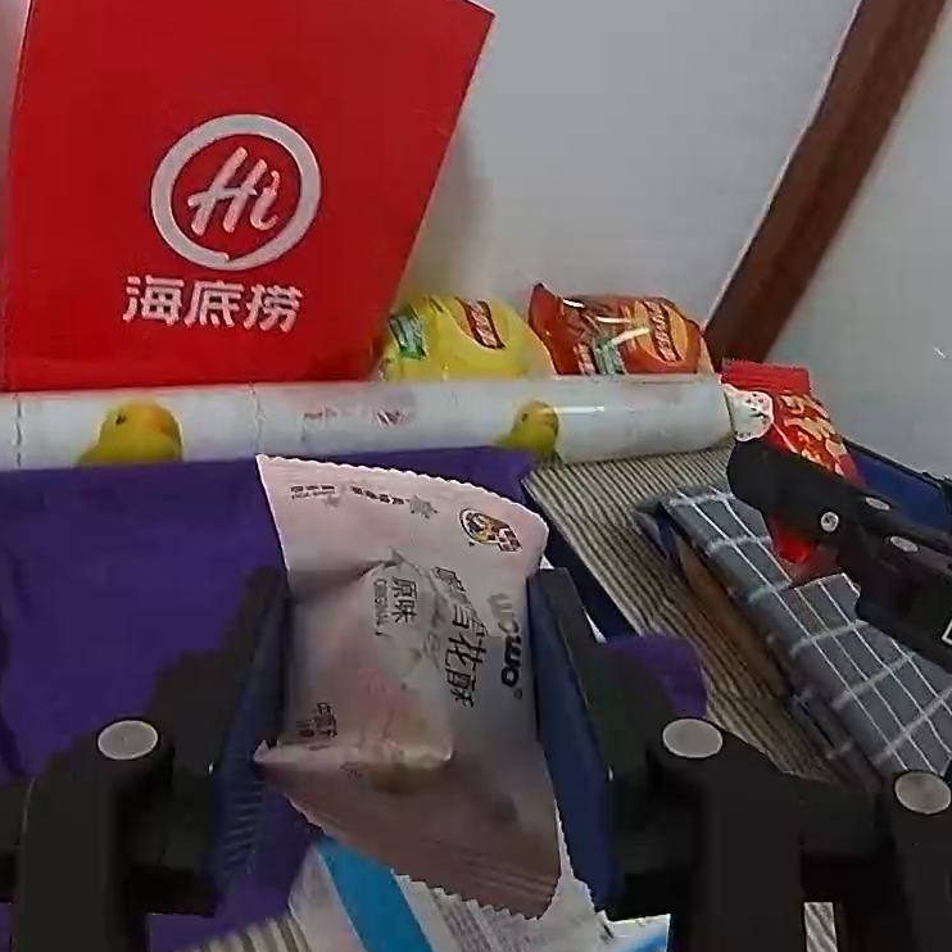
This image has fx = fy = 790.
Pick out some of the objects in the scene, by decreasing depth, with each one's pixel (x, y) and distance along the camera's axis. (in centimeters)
- yellow chip bag: [430, 338], 53.8 cm
- purple cloth: [674, 662], 36.0 cm

